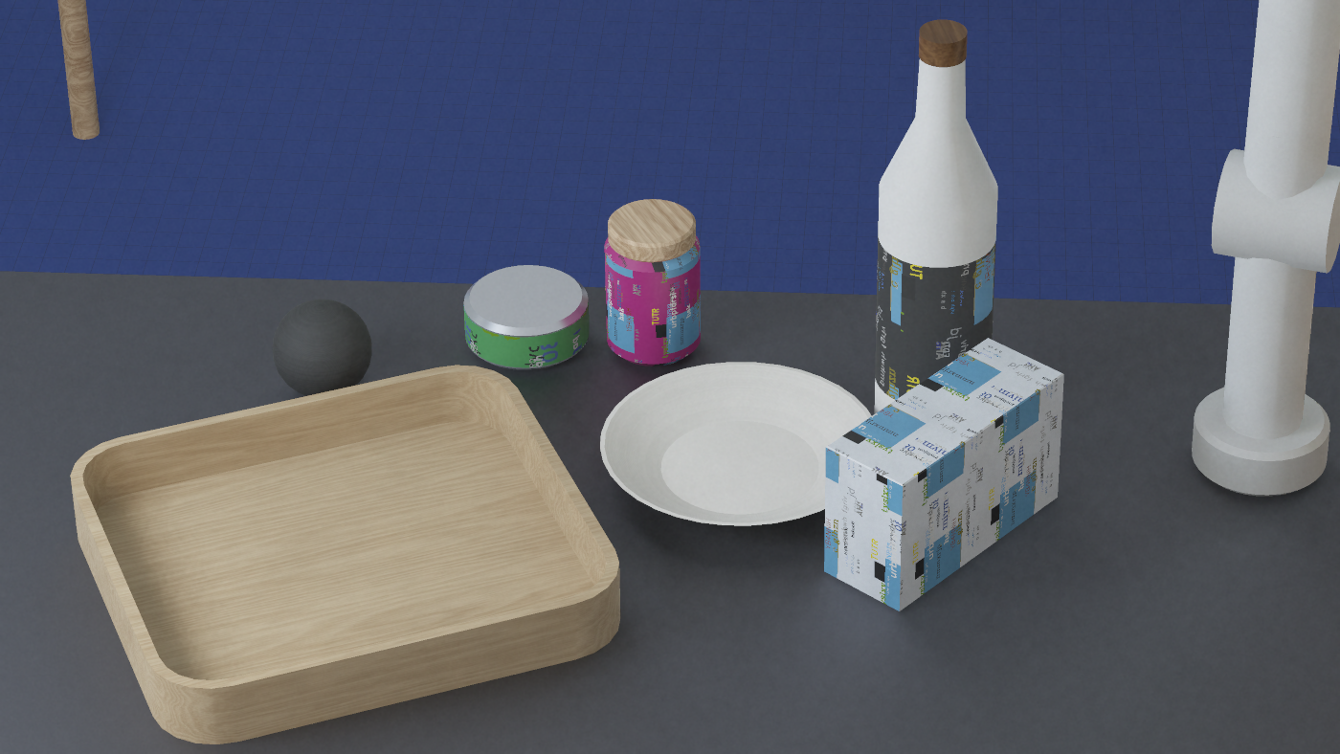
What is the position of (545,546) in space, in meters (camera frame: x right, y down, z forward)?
(-0.080, 0.108, 2.604)

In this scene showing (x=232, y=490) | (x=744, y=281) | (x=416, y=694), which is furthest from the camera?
(x=744, y=281)

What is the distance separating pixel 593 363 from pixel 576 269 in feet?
4.084

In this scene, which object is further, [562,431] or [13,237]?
[13,237]

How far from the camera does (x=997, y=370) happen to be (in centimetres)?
259.2

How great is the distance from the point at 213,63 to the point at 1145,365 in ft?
5.940

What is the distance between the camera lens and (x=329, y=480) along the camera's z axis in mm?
2665

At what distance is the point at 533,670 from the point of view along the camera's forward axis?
2.507 meters

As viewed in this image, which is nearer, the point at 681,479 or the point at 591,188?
the point at 681,479

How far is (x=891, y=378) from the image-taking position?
266.2cm

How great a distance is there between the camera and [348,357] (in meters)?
2.711

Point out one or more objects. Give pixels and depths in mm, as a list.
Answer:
- bottle (934, 229): 2581 mm
- box (942, 473): 2523 mm

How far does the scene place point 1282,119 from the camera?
8.223 feet

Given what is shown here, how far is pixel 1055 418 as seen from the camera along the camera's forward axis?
2603 mm

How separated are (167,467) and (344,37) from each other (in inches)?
70.51

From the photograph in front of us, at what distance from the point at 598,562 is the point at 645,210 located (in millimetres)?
304

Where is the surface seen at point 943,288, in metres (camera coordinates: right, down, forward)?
(0.174, -0.057, 2.607)

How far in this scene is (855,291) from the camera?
3.981m
